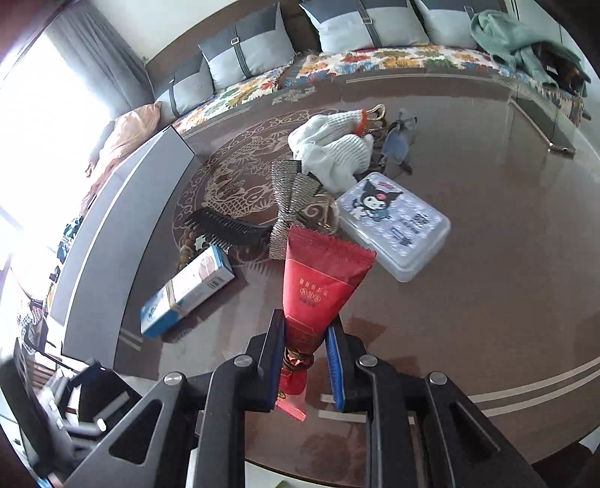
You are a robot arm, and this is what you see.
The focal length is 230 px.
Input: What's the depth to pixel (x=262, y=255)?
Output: 23.7cm
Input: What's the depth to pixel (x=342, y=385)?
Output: 6.9cm
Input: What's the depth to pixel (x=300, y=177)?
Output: 17.5cm
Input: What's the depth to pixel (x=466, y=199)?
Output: 18.4cm
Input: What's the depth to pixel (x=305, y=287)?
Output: 10.4cm
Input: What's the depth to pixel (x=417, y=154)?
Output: 23.1cm
